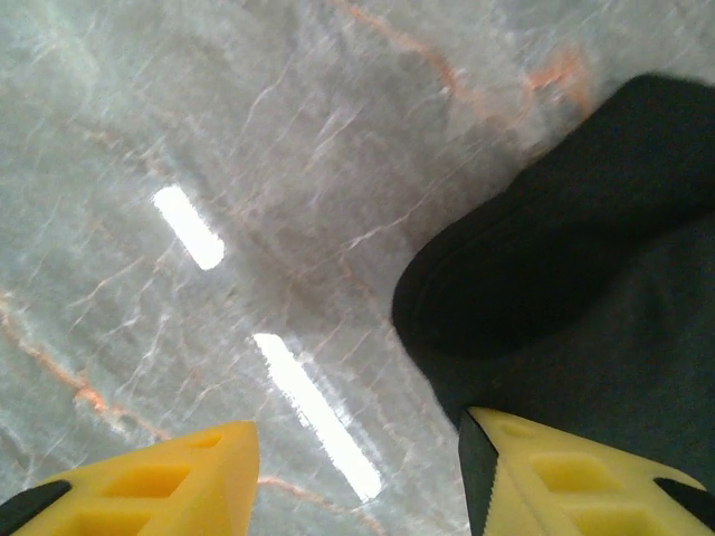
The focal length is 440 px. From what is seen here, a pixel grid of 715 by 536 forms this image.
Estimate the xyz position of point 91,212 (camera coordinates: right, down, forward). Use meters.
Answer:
(-0.065, -0.014, 0.109)

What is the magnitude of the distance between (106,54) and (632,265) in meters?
0.126

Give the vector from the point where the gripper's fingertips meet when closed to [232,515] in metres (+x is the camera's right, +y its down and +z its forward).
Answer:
(-0.023, 0.009, -0.016)

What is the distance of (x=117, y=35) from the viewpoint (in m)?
0.095

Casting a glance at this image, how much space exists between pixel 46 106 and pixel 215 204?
0.145 ft

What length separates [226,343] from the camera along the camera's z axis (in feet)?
0.391

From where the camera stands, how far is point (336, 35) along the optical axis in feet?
0.303

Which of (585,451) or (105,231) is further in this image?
(105,231)

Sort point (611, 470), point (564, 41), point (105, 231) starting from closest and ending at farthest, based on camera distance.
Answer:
point (611, 470), point (564, 41), point (105, 231)

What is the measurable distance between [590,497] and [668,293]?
0.059m

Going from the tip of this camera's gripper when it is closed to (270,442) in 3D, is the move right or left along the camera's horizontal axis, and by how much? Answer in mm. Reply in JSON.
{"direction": "left", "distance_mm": 25}

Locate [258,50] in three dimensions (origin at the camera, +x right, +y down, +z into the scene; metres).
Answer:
(-0.020, -0.047, 0.094)

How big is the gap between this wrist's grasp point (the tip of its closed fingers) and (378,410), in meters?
0.031

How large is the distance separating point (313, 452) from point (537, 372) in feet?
0.228

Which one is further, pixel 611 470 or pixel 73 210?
pixel 73 210

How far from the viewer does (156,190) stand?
10.6 cm

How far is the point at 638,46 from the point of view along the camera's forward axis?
90 mm

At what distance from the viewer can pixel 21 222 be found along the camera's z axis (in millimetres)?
111

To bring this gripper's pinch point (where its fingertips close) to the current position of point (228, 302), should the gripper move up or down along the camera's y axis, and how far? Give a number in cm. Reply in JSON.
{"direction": "up", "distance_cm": 2.6}

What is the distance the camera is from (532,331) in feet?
0.341

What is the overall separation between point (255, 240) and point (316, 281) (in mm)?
18

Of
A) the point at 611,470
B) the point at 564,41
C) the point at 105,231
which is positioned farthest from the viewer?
the point at 105,231

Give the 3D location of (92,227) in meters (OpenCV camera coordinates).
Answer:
(-0.066, -0.011, 0.110)

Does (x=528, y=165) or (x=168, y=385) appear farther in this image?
(x=168, y=385)

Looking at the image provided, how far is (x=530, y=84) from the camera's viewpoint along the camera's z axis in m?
0.093

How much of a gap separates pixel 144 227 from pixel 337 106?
0.056 meters

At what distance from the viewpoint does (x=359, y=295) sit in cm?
11.2
